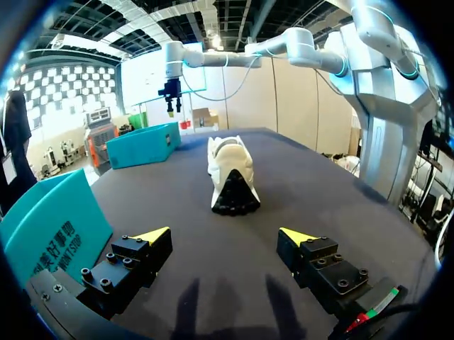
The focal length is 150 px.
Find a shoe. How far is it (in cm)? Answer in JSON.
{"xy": [235, 197], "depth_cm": 25.5}
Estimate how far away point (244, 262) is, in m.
0.174
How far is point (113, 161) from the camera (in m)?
0.571
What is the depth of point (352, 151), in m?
2.199
